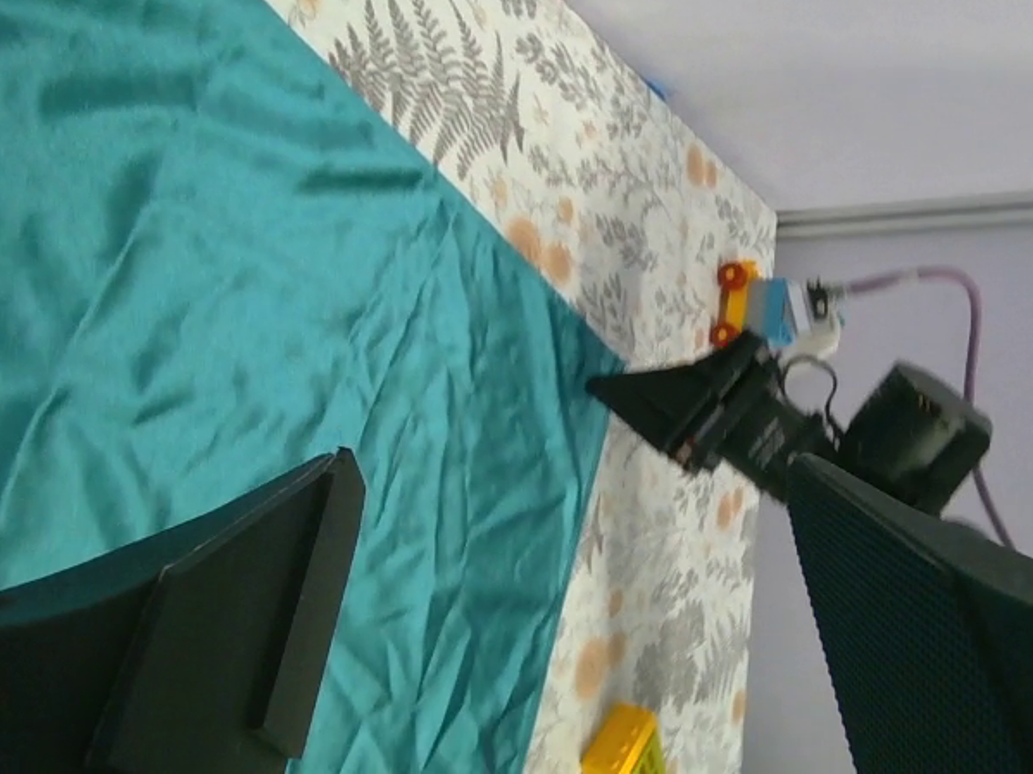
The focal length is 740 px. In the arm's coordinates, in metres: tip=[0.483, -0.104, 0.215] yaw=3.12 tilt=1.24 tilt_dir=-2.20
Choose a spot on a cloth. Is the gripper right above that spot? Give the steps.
Cloth: pixel (187, 292)
Going straight down, the gripper lands at: (74, 426)
Gap right in the picture ≈ 0.038 m
Gap up in the picture ≈ 0.050 m
Picture right, in the arm's axes = (cos(yaw), sin(yaw)) = (cos(3.12), sin(3.12)) = (-1.000, 0.022)
Picture up, in the arm's axes = (-sin(yaw), cos(yaw)) = (-0.022, -1.000)
Move = gap right × picture right + gap up × picture up = 0.038 × (-1.000, 0.022) + 0.050 × (-0.022, -1.000) = (-0.039, -0.049) m
Target = tip + move = (0.483, -0.104) + (-0.039, -0.049) = (0.444, -0.153) m
Length of the move = √((-0.039)² + (-0.049)²) = 0.063 m
Lined up (within 0.02 m)? 0.063 ≥ 0.02, so no
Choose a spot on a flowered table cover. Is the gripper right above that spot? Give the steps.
Flowered table cover: pixel (437, 23)
Going straight down, the gripper lands at: (74, 426)
Gap right in the picture ≈ 0.171 m
Gap up in the picture ≈ 0.211 m
Picture right, in the arm's axes = (cos(yaw), sin(yaw)) = (cos(3.12), sin(3.12)) = (-1.000, 0.022)
Picture up, in the arm's axes = (-sin(yaw), cos(yaw)) = (-0.022, -1.000)
Move = gap right × picture right + gap up × picture up = 0.171 × (-1.000, 0.022) + 0.211 × (-0.022, -1.000) = (-0.176, -0.207) m
Target = tip + move = (0.483, -0.104) + (-0.176, -0.207) = (0.307, -0.311) m
Length of the move = √((-0.176)² + (-0.207)²) = 0.272 m
Lined up (within 0.02 m)? 0.272 ≥ 0.02, so no
